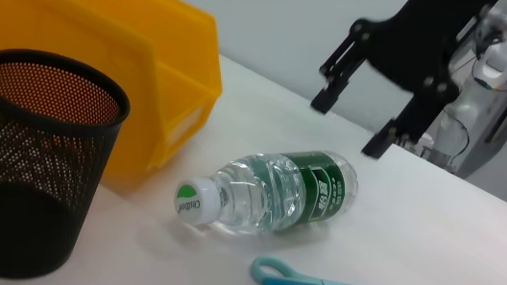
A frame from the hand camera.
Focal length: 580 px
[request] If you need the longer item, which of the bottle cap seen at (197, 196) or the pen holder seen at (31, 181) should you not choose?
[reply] The bottle cap.
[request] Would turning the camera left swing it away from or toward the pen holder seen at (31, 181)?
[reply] Toward.
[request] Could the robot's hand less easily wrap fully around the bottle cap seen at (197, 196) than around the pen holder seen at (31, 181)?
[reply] No.
